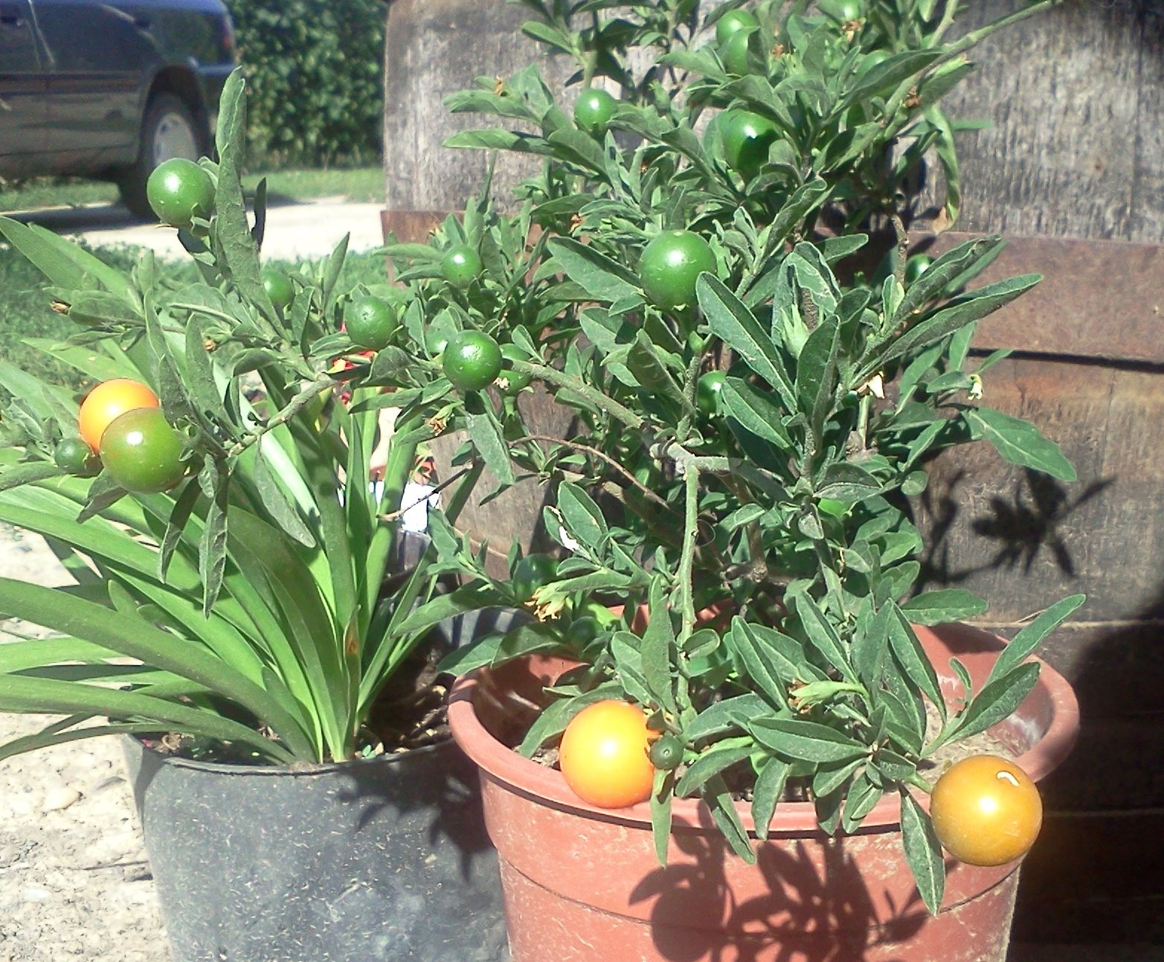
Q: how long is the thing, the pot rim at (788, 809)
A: around 13.9 cm
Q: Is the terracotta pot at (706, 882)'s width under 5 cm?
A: no
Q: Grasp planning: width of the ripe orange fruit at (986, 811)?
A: around 1.9 cm
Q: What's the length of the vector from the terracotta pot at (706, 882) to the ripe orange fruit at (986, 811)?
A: around 10.9 cm
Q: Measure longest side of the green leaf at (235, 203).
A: around 5.2 cm
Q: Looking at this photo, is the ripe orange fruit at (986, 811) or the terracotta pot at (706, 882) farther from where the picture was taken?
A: the terracotta pot
